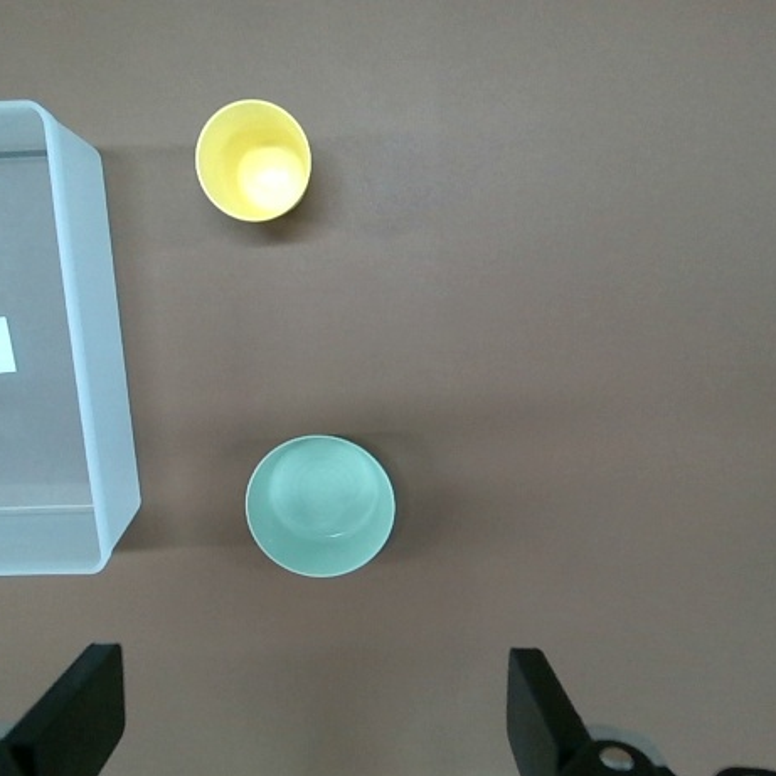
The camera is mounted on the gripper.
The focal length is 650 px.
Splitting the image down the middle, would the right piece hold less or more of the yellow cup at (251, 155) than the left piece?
Less

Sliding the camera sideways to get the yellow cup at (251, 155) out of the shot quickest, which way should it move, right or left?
Right

